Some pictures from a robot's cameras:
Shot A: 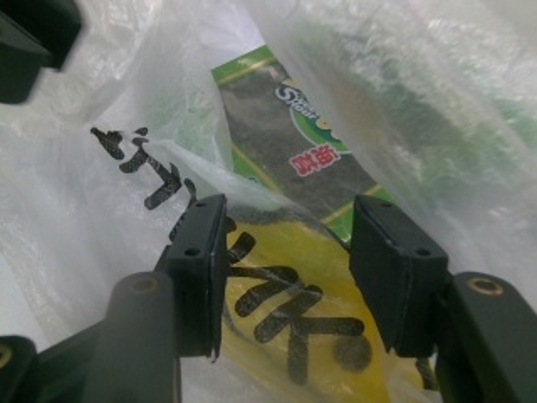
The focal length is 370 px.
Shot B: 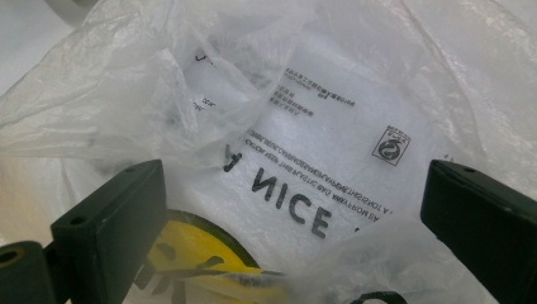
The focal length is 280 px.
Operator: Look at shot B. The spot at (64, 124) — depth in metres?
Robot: 0.129m.
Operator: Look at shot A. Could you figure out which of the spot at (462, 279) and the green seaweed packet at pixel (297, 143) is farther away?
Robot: The green seaweed packet at pixel (297, 143).
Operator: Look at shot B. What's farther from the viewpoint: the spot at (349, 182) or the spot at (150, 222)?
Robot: The spot at (349, 182).
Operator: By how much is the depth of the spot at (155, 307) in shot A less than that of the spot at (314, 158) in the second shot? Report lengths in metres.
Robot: 0.105m.
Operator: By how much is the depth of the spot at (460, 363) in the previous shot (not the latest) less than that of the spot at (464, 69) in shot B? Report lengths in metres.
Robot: 0.123m.
